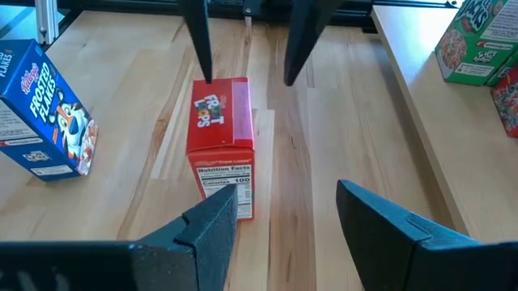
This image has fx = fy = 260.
Is the horizontal gap from the red box @ (x=504, y=94) to the right edge bigger than half the image width?
Answer: no
Splitting the image down the middle, would the left piece hold less or more of the green cereal box @ (x=477, y=44) than the right piece?
Answer: less
